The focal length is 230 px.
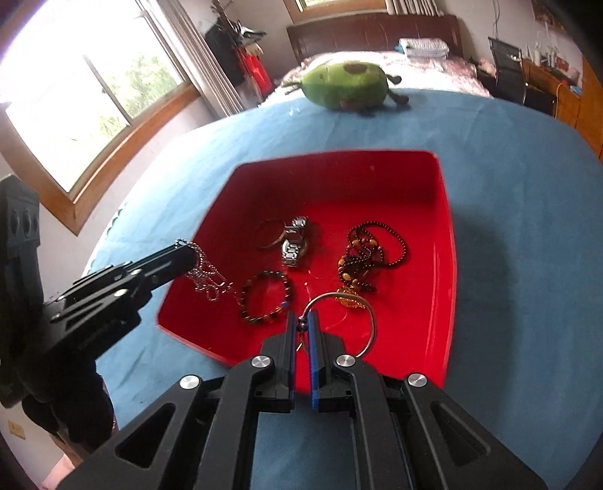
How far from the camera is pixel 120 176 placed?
1085 mm

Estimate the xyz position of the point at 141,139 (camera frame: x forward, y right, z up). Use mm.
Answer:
(1161, -1097, 806)

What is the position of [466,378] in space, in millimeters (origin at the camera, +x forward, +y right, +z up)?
(141, 142, -104)

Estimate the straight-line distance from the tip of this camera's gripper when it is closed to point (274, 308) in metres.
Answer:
0.115

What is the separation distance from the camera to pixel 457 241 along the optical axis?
206 mm

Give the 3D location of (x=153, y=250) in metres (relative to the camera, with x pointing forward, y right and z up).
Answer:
(0.381, -0.283, 0.013)

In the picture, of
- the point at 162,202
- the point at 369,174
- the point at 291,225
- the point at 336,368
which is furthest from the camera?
the point at 162,202

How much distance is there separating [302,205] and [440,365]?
248mm

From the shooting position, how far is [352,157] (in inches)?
9.31

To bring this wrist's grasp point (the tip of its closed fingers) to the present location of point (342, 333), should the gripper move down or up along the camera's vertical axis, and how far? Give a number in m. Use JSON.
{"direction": "down", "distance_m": 0.034}

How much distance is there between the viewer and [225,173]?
0.425m

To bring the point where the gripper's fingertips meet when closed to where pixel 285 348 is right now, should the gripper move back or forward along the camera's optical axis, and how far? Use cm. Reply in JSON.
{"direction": "back", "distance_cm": 3.9}

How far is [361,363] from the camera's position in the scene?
0.075 meters

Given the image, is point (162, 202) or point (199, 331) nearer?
point (199, 331)

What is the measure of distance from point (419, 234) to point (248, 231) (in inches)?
8.48

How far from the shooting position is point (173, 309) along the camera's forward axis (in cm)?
21.7

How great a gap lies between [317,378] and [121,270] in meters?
0.152

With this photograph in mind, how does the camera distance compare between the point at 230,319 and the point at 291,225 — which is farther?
the point at 291,225

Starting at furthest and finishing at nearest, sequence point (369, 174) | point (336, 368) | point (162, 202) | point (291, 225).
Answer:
point (162, 202) > point (291, 225) > point (369, 174) > point (336, 368)

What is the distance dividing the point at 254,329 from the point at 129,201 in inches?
26.93

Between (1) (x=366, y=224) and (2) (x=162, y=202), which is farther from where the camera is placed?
(2) (x=162, y=202)

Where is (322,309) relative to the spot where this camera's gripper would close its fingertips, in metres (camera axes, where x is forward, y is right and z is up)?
(0.093, 0.019, -0.015)

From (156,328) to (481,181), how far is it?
49.8 centimetres

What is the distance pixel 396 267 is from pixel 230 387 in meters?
0.197

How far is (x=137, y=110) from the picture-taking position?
1.120m

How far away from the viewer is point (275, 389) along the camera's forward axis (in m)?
0.068

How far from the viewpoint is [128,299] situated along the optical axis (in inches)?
3.57
